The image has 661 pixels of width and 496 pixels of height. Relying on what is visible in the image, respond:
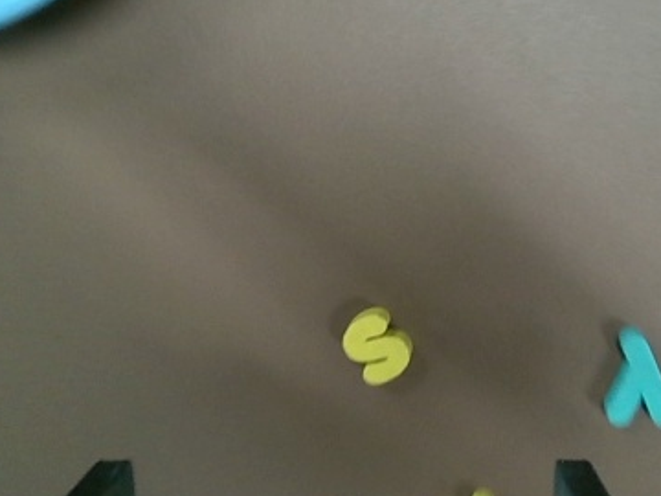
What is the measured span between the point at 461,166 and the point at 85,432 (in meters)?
0.177

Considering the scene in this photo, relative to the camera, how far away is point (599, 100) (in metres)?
0.221

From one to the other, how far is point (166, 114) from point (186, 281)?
0.060 metres

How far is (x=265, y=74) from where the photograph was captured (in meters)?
0.239

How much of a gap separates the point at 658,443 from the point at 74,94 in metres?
0.239

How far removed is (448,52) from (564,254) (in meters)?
0.078

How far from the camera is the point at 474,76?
22.7cm

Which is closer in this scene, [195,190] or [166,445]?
[195,190]

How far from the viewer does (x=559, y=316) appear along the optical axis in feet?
0.792

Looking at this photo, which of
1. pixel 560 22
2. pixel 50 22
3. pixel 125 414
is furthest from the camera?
pixel 125 414

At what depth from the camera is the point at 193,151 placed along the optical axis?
25.1cm

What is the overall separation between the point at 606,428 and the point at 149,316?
0.170m

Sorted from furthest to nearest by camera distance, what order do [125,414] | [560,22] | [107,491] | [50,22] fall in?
1. [125,414]
2. [50,22]
3. [560,22]
4. [107,491]

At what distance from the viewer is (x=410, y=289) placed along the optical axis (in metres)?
0.249

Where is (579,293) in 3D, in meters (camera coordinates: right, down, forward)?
(0.085, 0.015, 0.238)

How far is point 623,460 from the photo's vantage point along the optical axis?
9.84 inches

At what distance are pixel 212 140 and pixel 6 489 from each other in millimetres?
168

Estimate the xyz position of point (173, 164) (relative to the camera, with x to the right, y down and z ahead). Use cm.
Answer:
(-5.4, -3.0, 25.3)

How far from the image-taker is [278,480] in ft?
0.909

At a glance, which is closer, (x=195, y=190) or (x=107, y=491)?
(x=107, y=491)

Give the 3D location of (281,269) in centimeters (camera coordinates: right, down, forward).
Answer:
(-1.7, 0.7, 25.6)

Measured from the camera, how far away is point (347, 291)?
0.831ft

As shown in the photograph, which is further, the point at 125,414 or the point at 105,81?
the point at 125,414
